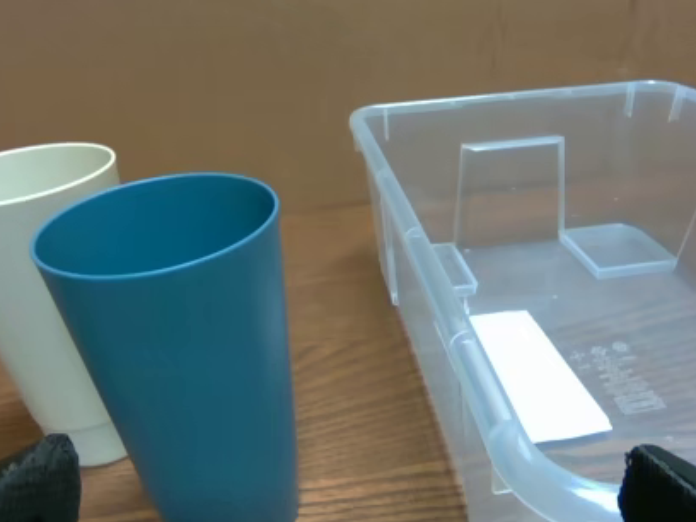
Measured left/right from the fingertips, the white label at (560, 411) sits 0.122 metres right.
The Euclidean distance from the gripper fingertips to the dark cup at (191, 367) is 0.111 metres.
The left-right offset of the container at (620, 326) with respect to the end effector is 0.190 metres right.
Along the tool axis, the container at (620, 326) sits beyond the tool tip by 0.269 metres.
